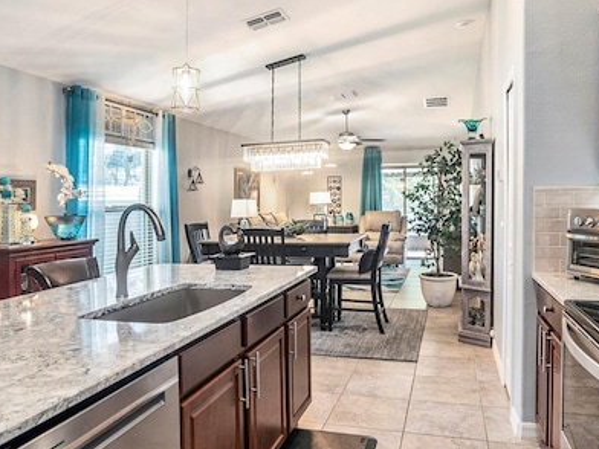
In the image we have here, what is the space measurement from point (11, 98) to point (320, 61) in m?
3.03

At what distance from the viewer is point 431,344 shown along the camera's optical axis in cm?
419

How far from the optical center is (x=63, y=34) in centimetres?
378

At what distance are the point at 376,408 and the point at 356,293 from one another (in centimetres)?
342

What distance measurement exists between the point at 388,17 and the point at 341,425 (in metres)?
3.46

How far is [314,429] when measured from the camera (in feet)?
8.99

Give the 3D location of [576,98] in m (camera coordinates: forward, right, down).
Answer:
(2.44, 1.51, -0.69)

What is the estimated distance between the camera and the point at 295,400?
2.52 metres

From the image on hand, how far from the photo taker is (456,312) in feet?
17.4

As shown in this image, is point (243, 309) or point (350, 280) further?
point (350, 280)

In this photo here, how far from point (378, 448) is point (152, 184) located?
4.60 metres

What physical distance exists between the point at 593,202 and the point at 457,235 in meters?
2.76

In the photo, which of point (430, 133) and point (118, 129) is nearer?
point (118, 129)

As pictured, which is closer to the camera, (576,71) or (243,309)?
(243,309)

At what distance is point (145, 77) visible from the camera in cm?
496

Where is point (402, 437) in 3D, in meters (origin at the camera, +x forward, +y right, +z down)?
(2.62, 0.57, 1.17)

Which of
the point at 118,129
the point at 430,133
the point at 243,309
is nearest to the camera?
the point at 243,309

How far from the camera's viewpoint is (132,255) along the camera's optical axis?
207 centimetres

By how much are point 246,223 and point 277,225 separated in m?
1.20

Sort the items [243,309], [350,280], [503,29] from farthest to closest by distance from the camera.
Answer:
[350,280] > [503,29] > [243,309]

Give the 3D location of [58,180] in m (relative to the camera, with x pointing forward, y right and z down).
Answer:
(4.74, -2.33, -0.43)

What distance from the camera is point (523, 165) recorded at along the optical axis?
254cm

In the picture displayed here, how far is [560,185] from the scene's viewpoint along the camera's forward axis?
2.49 meters
